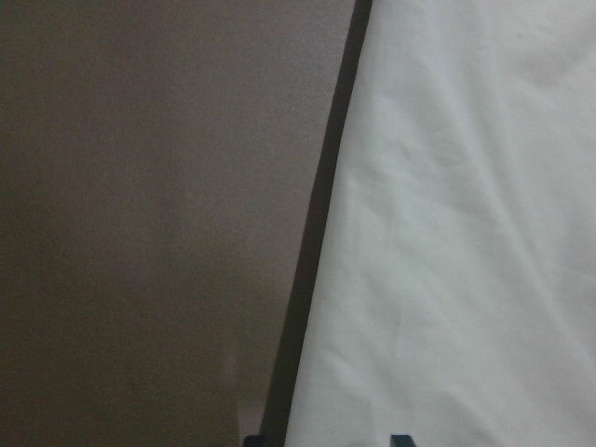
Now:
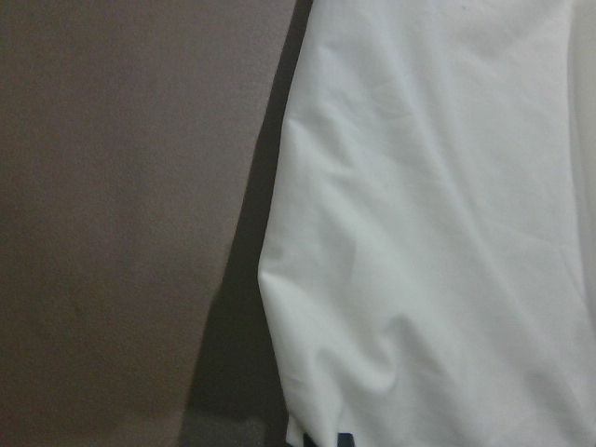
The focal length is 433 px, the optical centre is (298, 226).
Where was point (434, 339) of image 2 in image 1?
[499, 402]
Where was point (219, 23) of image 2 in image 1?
[269, 75]
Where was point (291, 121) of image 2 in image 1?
[343, 177]
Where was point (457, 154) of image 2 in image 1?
[517, 196]
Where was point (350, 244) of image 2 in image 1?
[411, 307]
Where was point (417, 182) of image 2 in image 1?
[477, 231]
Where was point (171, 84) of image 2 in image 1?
[222, 145]
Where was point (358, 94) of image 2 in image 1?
[416, 143]
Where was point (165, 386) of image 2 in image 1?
out of view
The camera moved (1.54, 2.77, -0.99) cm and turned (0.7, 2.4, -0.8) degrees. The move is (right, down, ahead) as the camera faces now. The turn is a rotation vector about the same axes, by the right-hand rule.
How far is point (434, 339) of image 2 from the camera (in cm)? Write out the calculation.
In image 1: (499, 402)
Lens distortion: small
Without the rotation = (499, 402) rotated by (-0.7, -2.4, 0.8) degrees = (476, 408)
Parallax in y = 408 - 339 = 69 px
Pixels from centre = 408 - 226 = 182 px
Depth = (focal length · move down - pixels from centre · move ahead) / parallax = (433 · 2.77 - 182 · (-0.99)) / 69 = (1199.41 - (-180.18)) / 69 = 1379.59 / 69 = 20.0 cm
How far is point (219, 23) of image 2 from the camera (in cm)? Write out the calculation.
In image 1: (269, 75)
Lens distortion: small
Without the rotation = (269, 75) rotated by (-0.7, -2.4, 0.8) degrees = (253, 80)
Parallax in y = 80 - 23 = 57 px
Pixels from centre = 80 - 226 = -146 px
Depth = (focal length · move down - pixels from centre · move ahead) / parallax = (433 · 2.77 - (-146) · (-0.99)) / 57 = (1199.41 - 144.54) / 57 = 1054.87 / 57 = 18.5 cm
